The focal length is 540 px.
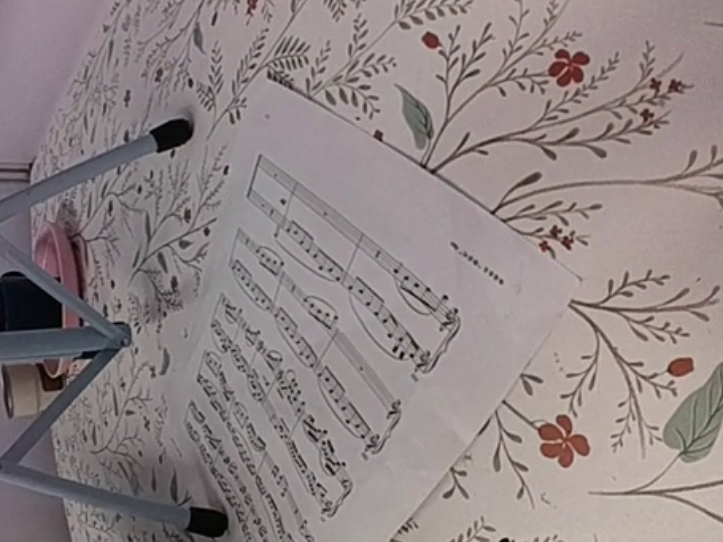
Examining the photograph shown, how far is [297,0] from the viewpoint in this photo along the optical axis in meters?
0.271

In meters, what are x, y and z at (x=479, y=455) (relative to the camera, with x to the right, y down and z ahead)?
(0.046, 0.069, 0.195)

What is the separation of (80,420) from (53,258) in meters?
0.217

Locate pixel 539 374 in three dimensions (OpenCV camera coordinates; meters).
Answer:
(0.062, 0.035, 0.179)

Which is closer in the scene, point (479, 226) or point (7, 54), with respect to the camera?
point (479, 226)

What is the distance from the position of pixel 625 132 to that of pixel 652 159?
0.041ft

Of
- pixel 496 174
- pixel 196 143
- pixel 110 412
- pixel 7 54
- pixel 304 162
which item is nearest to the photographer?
pixel 496 174

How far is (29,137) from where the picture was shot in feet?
2.484

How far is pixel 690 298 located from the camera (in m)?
0.142

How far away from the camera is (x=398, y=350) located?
225 mm

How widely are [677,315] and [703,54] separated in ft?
0.260

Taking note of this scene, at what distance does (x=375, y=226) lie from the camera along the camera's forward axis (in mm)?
234

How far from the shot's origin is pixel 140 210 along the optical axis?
0.426 meters

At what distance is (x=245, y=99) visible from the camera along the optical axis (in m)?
0.306

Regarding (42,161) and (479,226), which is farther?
(42,161)

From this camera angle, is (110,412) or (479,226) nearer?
(479,226)

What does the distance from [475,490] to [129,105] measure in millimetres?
430

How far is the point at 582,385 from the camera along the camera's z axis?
0.548ft

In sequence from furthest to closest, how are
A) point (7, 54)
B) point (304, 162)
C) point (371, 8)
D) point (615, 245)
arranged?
point (7, 54) → point (304, 162) → point (371, 8) → point (615, 245)

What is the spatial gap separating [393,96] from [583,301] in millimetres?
118

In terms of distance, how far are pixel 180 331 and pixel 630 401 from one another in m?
0.306

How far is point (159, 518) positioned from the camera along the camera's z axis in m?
0.315

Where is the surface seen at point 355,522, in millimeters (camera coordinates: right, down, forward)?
(-1, 121, 244)
